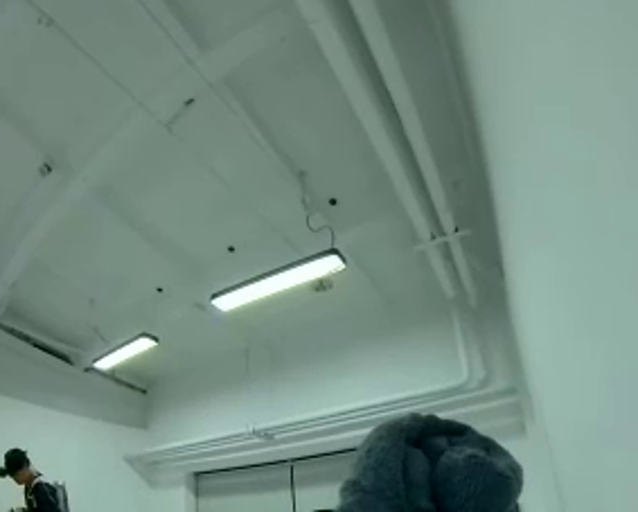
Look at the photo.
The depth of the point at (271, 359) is 13.1 feet.
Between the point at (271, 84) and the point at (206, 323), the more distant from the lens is the point at (206, 323).
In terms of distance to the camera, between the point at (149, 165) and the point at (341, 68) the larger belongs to the point at (149, 165).
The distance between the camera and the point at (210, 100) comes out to 7.3 feet.
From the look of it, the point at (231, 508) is 12.3 feet from the camera.
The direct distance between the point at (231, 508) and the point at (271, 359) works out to 6.8 feet.
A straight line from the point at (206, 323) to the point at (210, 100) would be 8.3 feet long.
